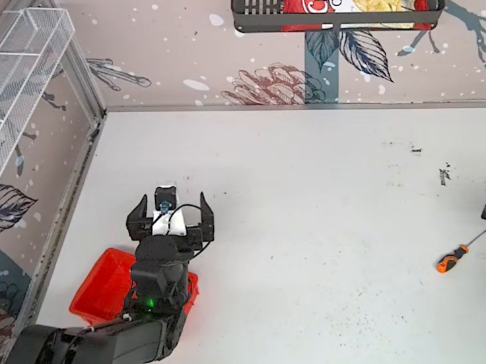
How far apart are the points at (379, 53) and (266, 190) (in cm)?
43.6
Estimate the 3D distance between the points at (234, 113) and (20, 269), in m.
0.59
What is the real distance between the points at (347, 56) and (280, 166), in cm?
31.9
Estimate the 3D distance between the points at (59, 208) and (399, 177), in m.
0.78
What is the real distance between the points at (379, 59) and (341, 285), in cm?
56.3
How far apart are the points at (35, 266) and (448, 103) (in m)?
1.06
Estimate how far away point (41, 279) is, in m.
0.99
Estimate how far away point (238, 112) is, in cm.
126.7
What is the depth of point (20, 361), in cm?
46.0
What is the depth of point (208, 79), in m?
1.23
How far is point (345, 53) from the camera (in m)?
1.17
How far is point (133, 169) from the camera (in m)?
1.14
